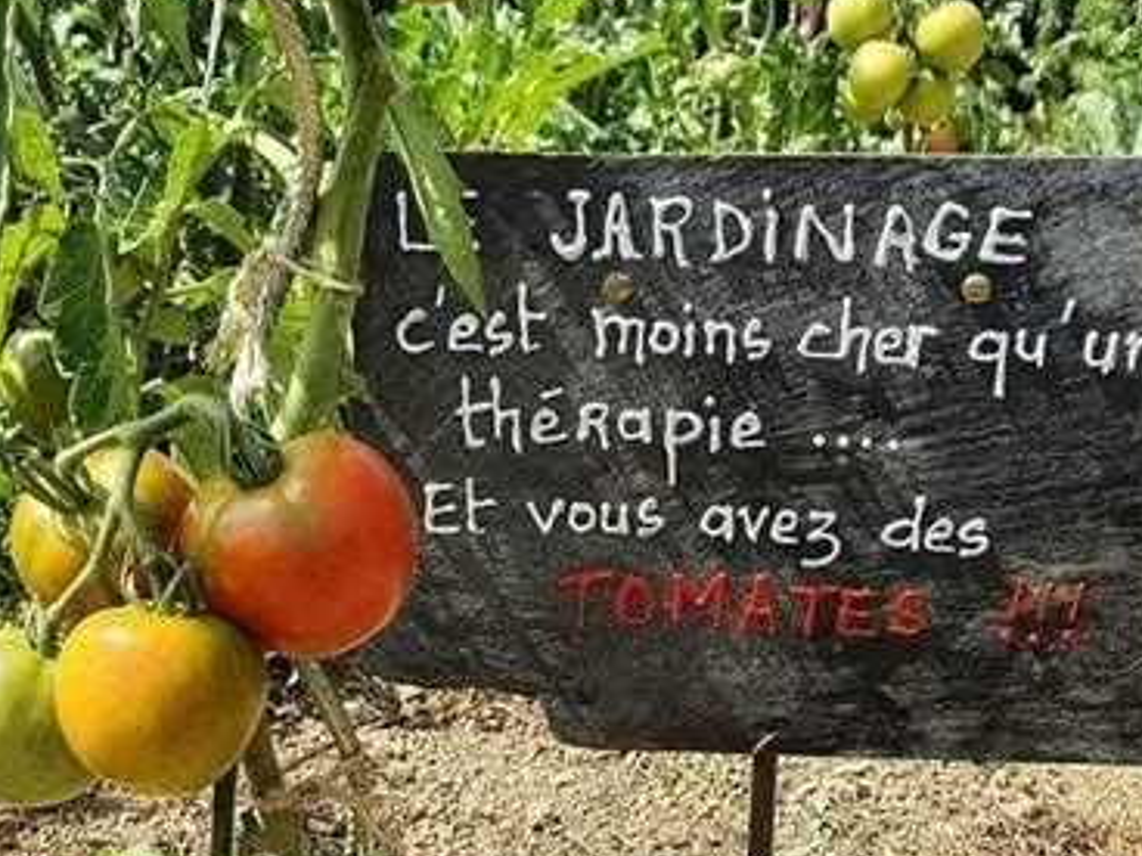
<question>What's the distance from my viewpoint to the red tomato @ column 308, row 547? Report lengths in feet. Use a full sentence.</question>
<answer>The camera sees the red tomato @ column 308, row 547 at a depth of 3.0 ft.</answer>
<question>depth of the orange tomato @ column 159, row 699
Report lengths in feet. Use a full sentence.</question>
<answer>Measured from the camera, the orange tomato @ column 159, row 699 is 3.0 ft away.</answer>
<question>Where along the depth axis is the green tomato @ column 4, row 724, counting from the camera? Report lengths in feet. Use a full sentence.</question>
<answer>From where the picture was taken, the green tomato @ column 4, row 724 is about 3.2 ft away.</answer>
